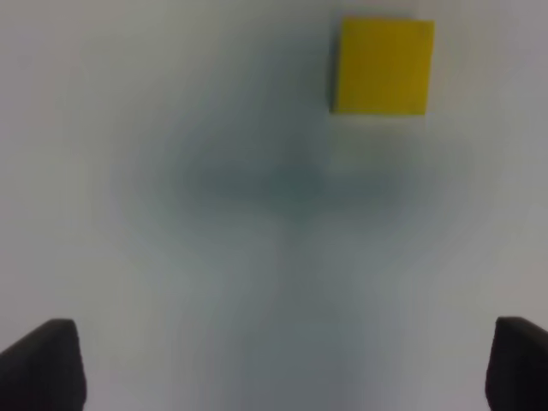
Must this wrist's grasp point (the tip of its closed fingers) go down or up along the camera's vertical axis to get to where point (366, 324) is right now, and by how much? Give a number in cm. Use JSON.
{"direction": "down", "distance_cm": 3.5}

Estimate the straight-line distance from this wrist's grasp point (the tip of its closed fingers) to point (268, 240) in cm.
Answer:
16.6

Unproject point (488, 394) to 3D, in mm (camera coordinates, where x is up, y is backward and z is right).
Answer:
(-44, -125, 50)

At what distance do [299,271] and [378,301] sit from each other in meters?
0.048

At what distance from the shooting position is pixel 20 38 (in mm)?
281

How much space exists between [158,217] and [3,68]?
115 mm

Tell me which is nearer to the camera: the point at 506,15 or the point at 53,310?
the point at 506,15

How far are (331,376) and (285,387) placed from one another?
0.089 ft

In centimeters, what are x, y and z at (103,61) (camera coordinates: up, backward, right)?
(7.9, -28.1, -9.4)

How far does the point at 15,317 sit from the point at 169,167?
124 millimetres

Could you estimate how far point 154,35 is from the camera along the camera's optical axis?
0.915 feet

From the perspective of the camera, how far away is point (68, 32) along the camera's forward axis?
280mm

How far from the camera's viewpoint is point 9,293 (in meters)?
0.297

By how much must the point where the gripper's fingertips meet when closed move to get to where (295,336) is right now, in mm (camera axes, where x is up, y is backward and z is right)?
(-43, -172, 6)

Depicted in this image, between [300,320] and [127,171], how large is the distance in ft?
0.418

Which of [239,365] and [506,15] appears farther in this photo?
[239,365]

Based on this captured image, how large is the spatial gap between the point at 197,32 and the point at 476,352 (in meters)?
0.232

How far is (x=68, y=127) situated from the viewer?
286mm

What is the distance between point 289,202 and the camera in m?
0.287

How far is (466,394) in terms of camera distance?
296 millimetres

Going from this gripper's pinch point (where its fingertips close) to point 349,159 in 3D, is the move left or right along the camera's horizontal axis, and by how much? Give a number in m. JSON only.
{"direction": "right", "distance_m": 0.035}

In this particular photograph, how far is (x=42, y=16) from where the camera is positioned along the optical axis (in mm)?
280

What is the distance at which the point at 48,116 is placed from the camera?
285mm

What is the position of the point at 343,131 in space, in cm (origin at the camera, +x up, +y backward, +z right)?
(4.2, -28.1, 3.5)
